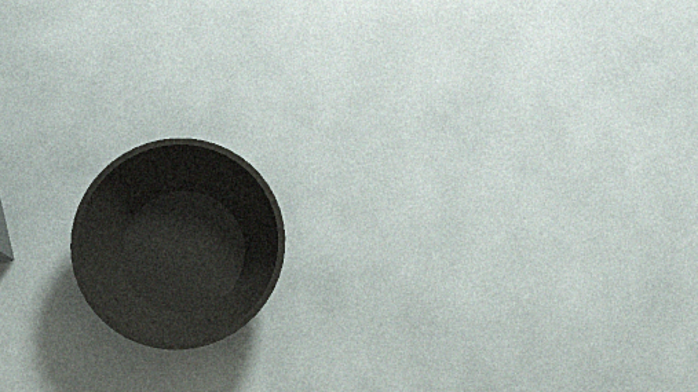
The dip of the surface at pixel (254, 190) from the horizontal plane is 63 deg.
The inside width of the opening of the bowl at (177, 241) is 0.103 metres.
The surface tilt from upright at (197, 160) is 30 deg.
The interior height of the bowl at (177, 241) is 0.030 metres.
